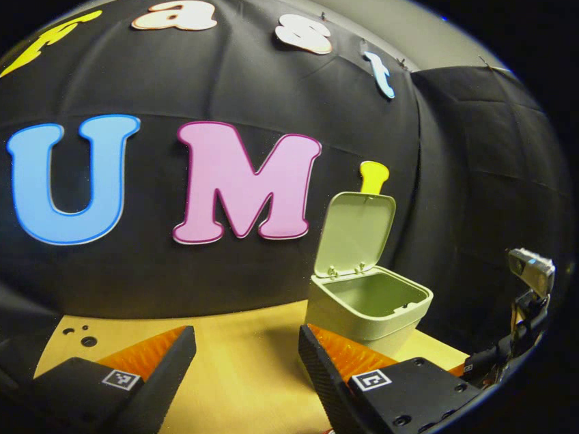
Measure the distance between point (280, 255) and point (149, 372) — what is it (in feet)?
1.823

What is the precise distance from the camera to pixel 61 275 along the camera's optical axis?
0.280m

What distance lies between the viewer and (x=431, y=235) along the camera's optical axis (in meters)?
0.864

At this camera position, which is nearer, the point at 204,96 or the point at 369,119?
the point at 204,96

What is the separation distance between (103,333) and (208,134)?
670mm

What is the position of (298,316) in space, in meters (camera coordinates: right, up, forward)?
(0.041, -0.367, 0.654)

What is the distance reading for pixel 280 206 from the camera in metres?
0.553

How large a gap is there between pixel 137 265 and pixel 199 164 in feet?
0.975

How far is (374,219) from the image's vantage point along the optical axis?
0.460 metres

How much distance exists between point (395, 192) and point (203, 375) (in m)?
0.979

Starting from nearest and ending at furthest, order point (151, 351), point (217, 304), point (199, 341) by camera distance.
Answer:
point (151, 351), point (199, 341), point (217, 304)

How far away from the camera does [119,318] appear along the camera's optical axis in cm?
40.7

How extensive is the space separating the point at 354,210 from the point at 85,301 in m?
0.699

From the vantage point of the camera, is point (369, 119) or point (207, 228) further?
point (369, 119)

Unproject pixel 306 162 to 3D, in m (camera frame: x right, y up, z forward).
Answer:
(0.050, 0.163, 0.559)

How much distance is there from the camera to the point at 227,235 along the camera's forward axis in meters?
0.498

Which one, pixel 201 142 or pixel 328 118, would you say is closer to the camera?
pixel 201 142

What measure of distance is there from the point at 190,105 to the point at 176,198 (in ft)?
0.745

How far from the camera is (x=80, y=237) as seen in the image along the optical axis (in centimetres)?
29.6

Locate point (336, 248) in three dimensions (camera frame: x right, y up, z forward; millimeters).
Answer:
(97, -70, 436)

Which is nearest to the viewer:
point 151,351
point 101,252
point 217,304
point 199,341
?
point 151,351

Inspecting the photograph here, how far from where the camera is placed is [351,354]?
3.84 inches

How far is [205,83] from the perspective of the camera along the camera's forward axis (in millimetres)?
364
